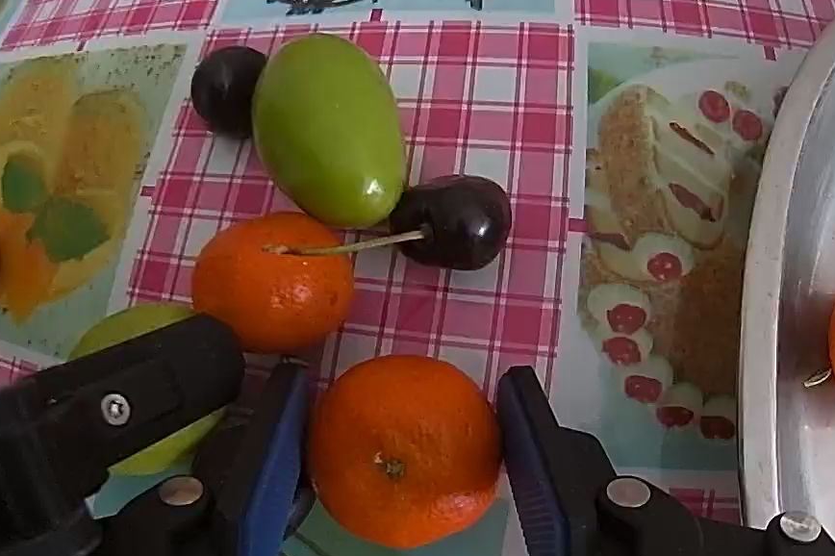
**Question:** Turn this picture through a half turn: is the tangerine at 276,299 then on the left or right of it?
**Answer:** right

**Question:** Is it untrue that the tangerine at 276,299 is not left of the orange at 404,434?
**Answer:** yes

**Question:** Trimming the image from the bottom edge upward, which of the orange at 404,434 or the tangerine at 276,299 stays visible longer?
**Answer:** the tangerine

